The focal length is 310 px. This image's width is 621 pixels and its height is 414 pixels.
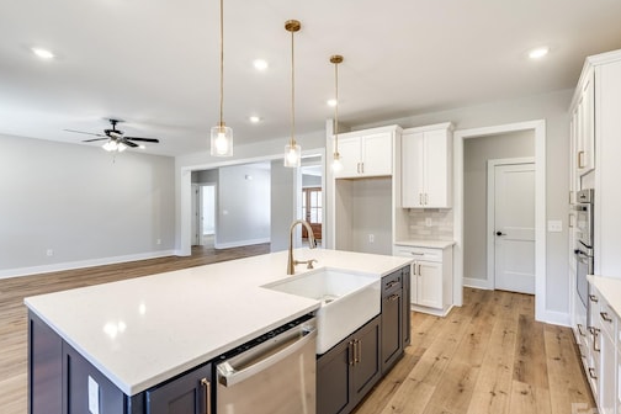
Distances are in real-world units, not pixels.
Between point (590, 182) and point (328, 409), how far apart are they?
2.47m

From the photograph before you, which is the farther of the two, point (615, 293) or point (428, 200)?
point (428, 200)

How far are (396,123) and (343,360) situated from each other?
373cm

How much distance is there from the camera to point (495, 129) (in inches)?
152

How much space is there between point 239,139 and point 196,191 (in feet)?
14.9

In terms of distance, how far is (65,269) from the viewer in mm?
6408

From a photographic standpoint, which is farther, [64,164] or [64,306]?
[64,164]

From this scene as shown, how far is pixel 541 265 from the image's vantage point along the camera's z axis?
141 inches

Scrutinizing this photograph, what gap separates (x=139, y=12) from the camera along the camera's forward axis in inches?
83.0

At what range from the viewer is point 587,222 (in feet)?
7.74

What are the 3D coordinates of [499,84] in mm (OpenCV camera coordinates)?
(1974, -1280, 3345)

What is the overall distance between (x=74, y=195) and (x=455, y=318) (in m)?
7.46

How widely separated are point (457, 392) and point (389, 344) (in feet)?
1.81

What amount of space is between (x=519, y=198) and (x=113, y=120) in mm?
6175

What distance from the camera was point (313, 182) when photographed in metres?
12.1

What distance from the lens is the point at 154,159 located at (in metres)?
7.91

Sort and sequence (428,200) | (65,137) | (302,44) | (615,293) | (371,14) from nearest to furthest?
1. (615,293)
2. (371,14)
3. (302,44)
4. (428,200)
5. (65,137)

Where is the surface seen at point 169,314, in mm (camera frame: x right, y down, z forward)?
(-633, 483, 1382)

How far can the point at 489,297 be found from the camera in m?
4.53

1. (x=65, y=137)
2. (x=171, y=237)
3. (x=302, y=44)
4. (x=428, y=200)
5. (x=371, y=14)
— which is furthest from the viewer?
(x=171, y=237)

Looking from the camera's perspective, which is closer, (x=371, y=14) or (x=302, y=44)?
(x=371, y=14)

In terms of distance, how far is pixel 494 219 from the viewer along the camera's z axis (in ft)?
16.0

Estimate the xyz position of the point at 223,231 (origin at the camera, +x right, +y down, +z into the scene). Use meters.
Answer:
(-2.70, 0.75, 9.63)
